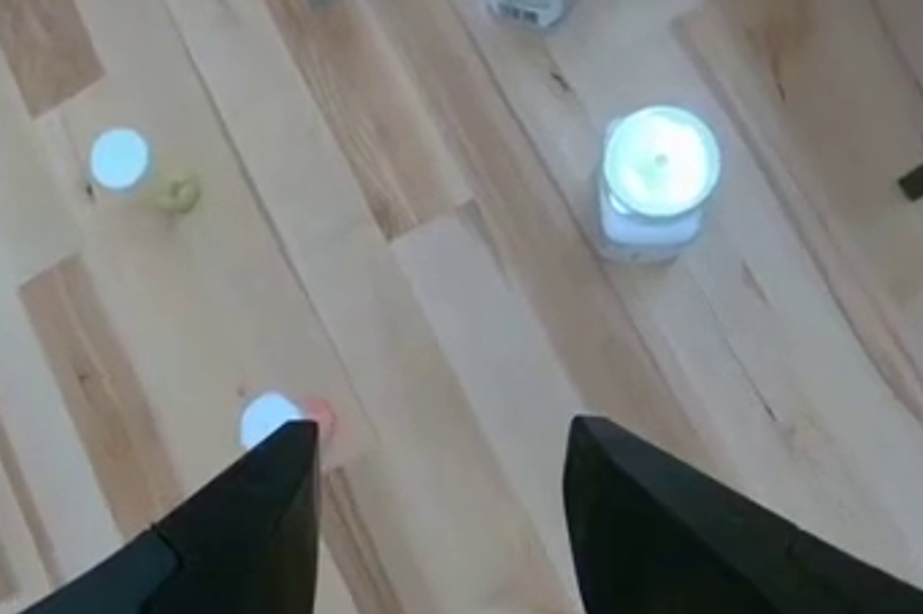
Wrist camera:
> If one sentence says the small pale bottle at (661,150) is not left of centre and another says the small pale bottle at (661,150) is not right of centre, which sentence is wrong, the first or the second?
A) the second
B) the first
A
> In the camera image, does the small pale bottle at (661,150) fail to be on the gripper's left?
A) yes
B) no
A
